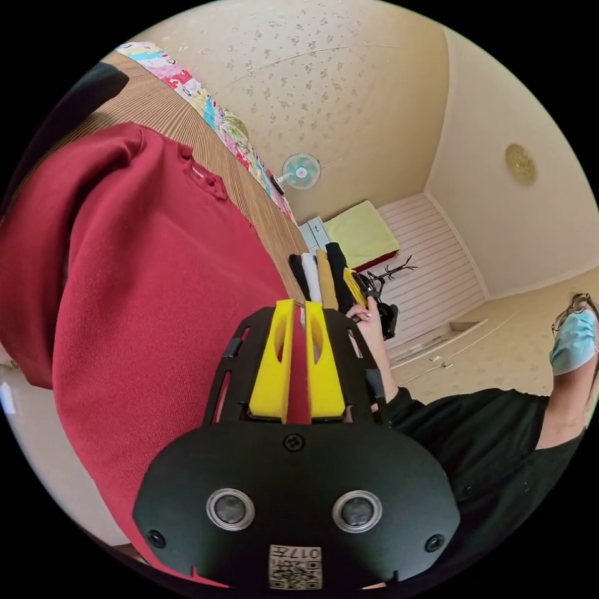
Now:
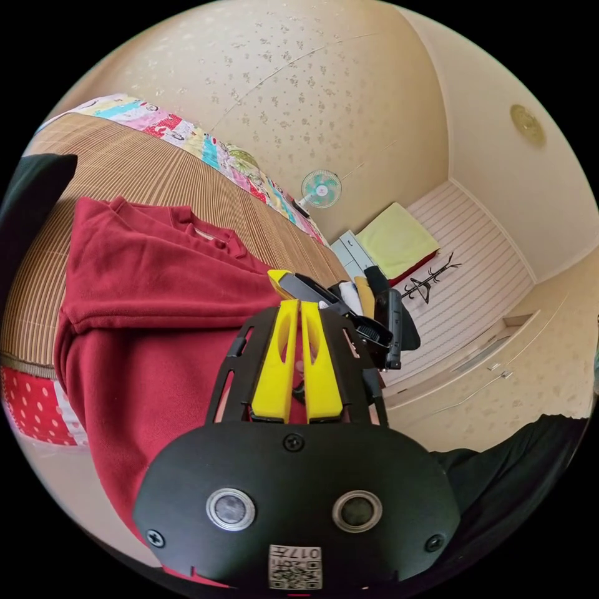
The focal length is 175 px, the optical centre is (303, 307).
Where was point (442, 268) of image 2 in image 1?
[399, 268]
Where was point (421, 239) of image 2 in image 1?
[384, 239]
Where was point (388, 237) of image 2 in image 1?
[354, 230]
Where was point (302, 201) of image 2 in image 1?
[280, 179]
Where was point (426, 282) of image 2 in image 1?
[381, 278]
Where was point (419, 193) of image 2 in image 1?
[393, 197]
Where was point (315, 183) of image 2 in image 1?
[297, 164]
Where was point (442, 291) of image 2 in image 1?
[395, 288]
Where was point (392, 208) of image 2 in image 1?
[364, 205]
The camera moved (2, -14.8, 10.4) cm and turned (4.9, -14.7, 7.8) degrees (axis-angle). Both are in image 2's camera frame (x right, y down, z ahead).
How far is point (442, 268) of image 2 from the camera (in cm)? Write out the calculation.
Same point in image 1: (399, 268)
Lens distortion: too large to triangulate
Depth ≈ 275.4 cm
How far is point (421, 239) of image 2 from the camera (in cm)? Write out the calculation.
Same point in image 1: (384, 239)
Lens distortion: too large to triangulate
Depth ≈ 291.0 cm
